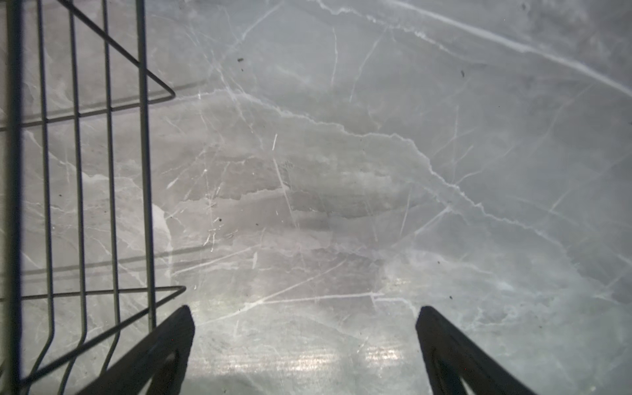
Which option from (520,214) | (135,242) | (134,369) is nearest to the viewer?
(134,369)

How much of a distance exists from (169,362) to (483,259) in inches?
7.23

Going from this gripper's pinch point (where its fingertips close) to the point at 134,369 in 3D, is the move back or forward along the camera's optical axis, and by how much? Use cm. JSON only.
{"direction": "back", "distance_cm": 3.2}

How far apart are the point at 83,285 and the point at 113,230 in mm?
45

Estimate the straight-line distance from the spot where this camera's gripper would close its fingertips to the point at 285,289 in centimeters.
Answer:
6.9

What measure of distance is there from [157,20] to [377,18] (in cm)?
17.8

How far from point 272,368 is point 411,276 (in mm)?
115

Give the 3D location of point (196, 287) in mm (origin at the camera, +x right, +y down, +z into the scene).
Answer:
(-84, 67, 165)

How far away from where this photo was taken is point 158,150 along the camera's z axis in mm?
175

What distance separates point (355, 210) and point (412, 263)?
0.05 meters

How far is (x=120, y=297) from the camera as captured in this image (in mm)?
170

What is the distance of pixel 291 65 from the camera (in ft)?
0.56

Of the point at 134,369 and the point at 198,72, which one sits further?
the point at 198,72

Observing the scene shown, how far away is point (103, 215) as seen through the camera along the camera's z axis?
6.90 inches

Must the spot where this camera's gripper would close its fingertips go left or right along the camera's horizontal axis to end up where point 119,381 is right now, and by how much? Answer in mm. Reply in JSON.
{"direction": "left", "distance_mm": 49}

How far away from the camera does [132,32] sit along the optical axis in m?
0.18

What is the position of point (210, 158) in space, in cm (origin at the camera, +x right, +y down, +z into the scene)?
(-7.5, -2.4, 17.1)

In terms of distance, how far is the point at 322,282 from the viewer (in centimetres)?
15.8

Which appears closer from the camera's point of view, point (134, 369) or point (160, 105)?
point (134, 369)

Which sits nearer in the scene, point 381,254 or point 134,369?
point 134,369

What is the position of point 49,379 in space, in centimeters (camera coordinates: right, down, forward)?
(-20.0, 13.6, 17.1)

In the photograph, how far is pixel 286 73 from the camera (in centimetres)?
17.1

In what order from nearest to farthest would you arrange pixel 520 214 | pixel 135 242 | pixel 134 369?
1. pixel 134 369
2. pixel 520 214
3. pixel 135 242

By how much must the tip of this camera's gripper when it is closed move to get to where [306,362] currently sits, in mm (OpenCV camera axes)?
(0, 62, 61)

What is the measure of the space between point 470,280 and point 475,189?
5.9 centimetres

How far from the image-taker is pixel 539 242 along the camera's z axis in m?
0.15

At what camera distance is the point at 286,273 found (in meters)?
0.16
